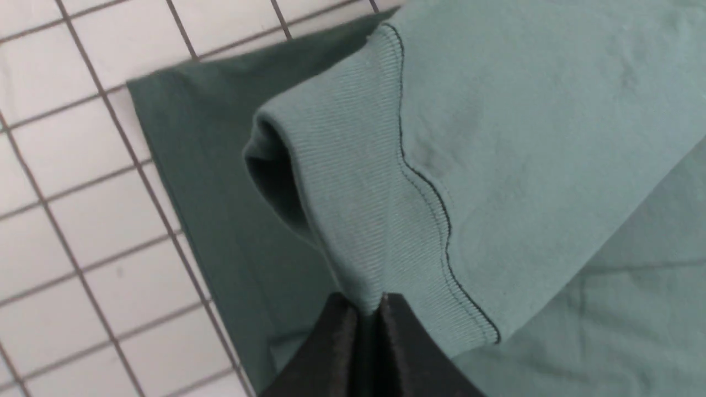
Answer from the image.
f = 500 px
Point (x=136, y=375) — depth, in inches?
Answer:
It's roughly 9.7 in from the lens.
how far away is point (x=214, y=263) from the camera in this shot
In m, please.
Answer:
Roughly 0.247 m from the viewpoint.
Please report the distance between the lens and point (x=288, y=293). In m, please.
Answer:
0.252 m or so.
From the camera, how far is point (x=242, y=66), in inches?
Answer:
I'd say 9.6 in.
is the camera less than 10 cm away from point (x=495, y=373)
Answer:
No.
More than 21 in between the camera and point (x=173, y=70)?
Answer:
No.
